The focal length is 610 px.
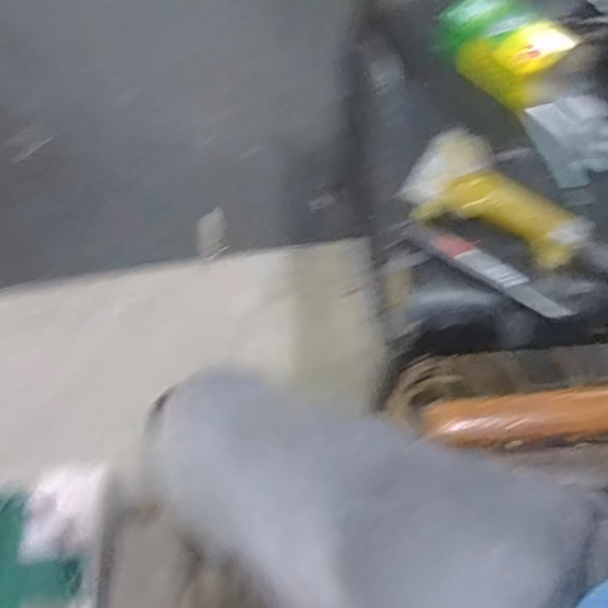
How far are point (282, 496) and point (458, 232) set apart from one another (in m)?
0.30

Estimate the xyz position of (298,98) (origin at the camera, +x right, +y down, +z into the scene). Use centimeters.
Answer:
(-1.5, -58.0, 170.3)

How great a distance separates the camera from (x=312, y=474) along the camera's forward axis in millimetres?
469

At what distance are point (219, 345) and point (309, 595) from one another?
60.1cm

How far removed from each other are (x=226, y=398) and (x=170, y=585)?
0.52m

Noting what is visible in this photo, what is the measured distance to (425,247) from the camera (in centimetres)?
58.8

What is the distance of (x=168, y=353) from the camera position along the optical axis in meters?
1.02

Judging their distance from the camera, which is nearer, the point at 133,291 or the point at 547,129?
the point at 547,129

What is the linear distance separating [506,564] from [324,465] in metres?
0.14

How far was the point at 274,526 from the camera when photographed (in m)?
0.47

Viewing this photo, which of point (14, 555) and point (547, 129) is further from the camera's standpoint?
point (547, 129)

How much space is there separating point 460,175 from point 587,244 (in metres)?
0.14

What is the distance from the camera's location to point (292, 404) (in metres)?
1.03

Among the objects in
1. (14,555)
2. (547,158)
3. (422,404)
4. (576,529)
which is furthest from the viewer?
(422,404)

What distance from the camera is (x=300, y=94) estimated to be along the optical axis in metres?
1.70

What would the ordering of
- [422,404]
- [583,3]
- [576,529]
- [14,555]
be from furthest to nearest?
1. [422,404]
2. [583,3]
3. [14,555]
4. [576,529]

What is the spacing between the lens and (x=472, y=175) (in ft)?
1.95

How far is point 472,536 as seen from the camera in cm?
40.2

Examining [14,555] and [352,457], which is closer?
[352,457]

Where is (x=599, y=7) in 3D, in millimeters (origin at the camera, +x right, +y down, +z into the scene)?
(359, -361, 718)

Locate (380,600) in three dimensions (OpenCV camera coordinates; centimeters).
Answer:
(5.1, 19.9, 42.0)

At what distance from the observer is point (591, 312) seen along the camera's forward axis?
579 mm

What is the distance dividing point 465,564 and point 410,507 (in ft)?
0.16
